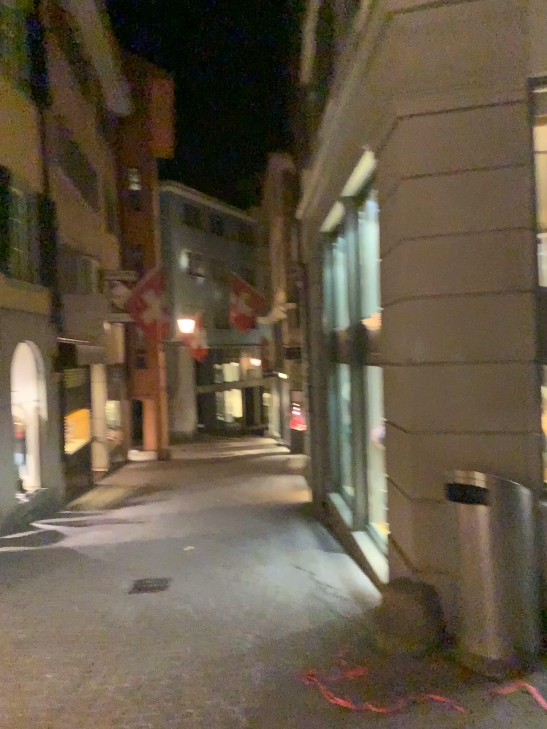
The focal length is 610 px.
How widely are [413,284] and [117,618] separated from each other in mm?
3571

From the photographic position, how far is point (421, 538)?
14.0ft

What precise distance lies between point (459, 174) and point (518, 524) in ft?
7.54

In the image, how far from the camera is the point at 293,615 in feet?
15.8

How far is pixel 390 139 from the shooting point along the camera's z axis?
427 centimetres

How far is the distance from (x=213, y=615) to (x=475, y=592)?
7.49ft

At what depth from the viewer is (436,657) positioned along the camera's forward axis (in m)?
3.83

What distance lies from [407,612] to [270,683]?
3.28 feet

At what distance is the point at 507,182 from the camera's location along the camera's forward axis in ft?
13.1

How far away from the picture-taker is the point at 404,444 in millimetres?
4391

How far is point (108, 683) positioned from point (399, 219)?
3613mm

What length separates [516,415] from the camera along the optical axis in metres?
4.03

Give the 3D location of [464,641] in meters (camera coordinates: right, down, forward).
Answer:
(1.17, 1.73, 3.69)

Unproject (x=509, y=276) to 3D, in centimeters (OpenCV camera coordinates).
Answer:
(158, -53, 402)

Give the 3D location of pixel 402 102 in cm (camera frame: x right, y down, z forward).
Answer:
(90, -177, 422)

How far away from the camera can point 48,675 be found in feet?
13.1

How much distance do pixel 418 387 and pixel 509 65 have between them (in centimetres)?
220

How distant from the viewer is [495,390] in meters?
4.05
